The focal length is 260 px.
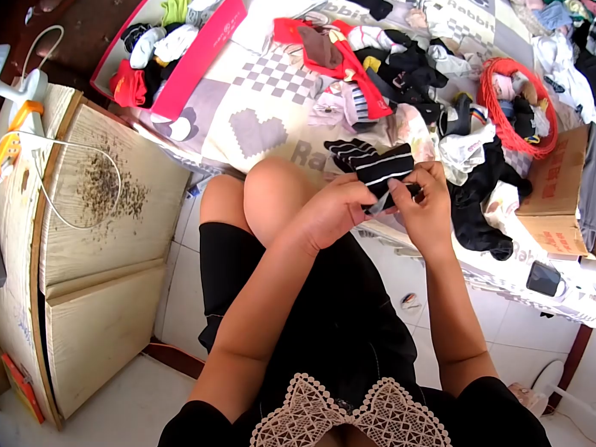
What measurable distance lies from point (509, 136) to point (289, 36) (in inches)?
21.44

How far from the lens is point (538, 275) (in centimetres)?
67.5

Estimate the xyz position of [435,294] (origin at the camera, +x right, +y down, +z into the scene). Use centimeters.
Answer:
(18.4, 9.7, 31.5)

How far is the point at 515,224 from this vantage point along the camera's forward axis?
49.6 cm

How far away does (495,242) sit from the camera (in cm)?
46.3

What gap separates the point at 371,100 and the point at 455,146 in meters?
0.213

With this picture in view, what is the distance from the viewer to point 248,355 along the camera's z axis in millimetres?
311

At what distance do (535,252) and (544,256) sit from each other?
5.6cm

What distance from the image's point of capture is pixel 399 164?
0.306 meters

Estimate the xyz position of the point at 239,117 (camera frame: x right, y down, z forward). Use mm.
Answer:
(-125, -215, 500)

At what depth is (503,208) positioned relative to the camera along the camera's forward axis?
489 millimetres

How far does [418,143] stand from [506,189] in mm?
263

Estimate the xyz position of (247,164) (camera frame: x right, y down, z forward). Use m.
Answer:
(-0.105, -0.118, 0.520)

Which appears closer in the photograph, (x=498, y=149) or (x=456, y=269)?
(x=456, y=269)

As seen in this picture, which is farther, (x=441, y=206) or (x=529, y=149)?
(x=529, y=149)

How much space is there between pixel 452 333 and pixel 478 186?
35.0cm

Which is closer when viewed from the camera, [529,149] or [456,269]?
[456,269]

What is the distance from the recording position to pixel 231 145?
505 millimetres

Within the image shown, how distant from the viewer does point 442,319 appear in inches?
12.38

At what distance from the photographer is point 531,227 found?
1.534 feet

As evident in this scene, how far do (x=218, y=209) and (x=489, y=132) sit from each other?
0.573 m
